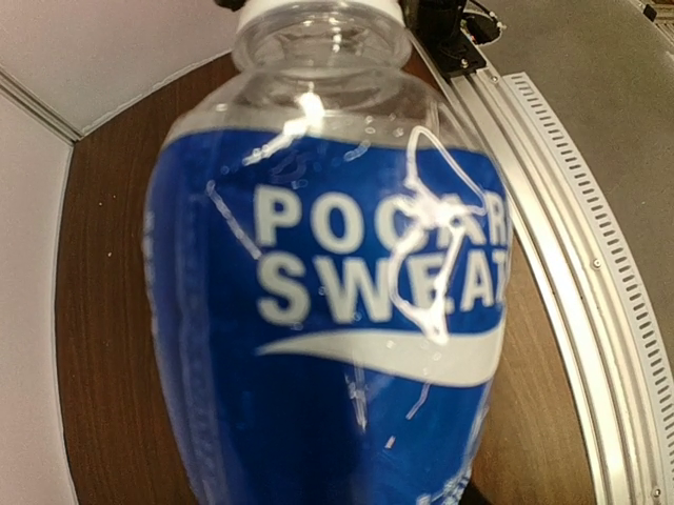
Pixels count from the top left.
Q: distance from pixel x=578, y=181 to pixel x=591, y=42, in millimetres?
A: About 291 mm
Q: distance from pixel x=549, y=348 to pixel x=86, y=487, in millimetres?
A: About 654 mm
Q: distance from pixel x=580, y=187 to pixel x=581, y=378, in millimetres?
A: About 215 mm
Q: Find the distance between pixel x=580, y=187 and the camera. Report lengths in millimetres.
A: About 347 mm
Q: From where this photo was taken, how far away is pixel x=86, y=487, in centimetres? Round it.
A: About 36 cm
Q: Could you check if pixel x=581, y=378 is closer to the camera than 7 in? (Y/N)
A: N
